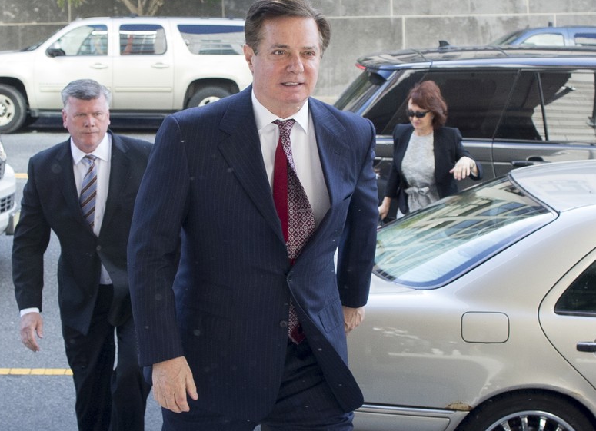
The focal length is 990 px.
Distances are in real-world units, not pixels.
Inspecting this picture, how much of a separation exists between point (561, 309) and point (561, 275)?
134 mm

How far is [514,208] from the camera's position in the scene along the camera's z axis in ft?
14.5

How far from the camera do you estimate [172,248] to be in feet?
8.88

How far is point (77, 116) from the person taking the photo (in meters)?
4.08

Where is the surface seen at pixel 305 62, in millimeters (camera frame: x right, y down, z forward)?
(21, -426, 2754)

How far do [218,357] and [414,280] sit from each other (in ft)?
5.00

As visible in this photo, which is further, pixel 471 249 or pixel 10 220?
pixel 10 220

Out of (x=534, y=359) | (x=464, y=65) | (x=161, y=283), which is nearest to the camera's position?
(x=161, y=283)

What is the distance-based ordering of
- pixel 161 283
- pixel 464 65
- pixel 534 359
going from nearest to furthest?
1. pixel 161 283
2. pixel 534 359
3. pixel 464 65

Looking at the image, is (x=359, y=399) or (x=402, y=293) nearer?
(x=359, y=399)

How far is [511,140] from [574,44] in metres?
8.40

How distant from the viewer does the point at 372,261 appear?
3154mm

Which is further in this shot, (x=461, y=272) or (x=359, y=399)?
(x=461, y=272)

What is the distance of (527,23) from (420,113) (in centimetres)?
1463

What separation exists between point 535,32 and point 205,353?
512 inches

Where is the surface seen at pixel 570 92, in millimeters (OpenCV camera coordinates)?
(2028, -917, 7358)

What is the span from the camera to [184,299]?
2.86 metres

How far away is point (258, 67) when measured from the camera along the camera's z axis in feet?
9.18

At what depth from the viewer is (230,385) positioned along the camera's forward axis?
2.83 meters

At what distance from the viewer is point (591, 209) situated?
406 centimetres

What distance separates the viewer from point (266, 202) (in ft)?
9.01

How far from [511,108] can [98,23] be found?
9.64m

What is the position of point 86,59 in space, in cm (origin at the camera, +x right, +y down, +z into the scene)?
(-328, -242, 1536)
